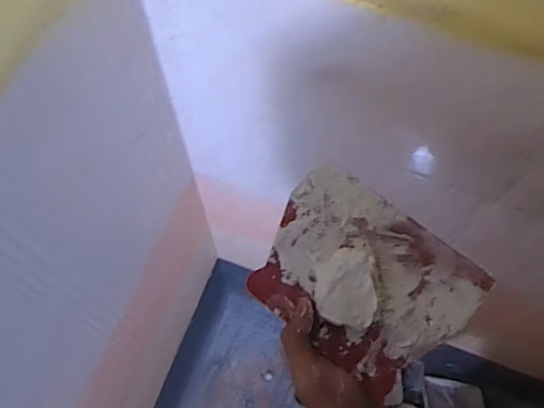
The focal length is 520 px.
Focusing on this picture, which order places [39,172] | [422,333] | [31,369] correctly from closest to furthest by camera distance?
[422,333]
[39,172]
[31,369]

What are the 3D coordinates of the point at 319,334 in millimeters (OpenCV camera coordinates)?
(38, 103, 412)

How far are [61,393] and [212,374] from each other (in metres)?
1.219

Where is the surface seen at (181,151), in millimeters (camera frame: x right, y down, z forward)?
(-149, -87, 860)

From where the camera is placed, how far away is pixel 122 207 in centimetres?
73.4

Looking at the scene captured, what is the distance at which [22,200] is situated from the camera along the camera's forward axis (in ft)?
1.692

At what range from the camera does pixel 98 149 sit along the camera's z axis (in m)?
0.625

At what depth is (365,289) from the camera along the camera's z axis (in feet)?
1.326

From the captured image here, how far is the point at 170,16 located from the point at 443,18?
0.998ft

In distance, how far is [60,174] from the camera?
57.1 centimetres

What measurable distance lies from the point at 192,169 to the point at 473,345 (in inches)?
32.06

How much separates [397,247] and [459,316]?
0.072 m

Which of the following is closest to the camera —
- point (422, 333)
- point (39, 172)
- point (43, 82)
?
point (422, 333)

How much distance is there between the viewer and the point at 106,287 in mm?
745

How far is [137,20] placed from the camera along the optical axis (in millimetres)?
576

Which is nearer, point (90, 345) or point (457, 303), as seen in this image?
point (457, 303)

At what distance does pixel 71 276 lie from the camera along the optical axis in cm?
64.4

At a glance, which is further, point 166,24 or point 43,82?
point 166,24

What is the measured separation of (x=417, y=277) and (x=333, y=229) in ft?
0.256

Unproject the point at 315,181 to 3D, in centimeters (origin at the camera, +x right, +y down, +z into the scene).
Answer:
(3.8, -2.0, 45.2)

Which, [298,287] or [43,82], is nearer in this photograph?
[298,287]

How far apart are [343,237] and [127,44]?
330 mm

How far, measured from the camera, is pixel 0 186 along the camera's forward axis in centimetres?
47.3
